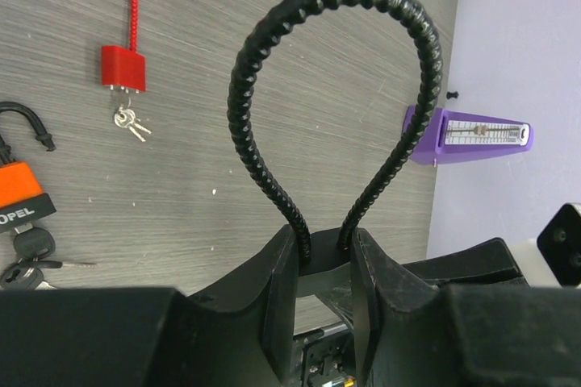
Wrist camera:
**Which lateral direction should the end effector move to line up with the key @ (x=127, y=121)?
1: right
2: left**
2

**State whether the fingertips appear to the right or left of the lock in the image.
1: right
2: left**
1

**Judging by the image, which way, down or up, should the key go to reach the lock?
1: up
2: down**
2

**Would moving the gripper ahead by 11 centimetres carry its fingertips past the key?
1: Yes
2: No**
2

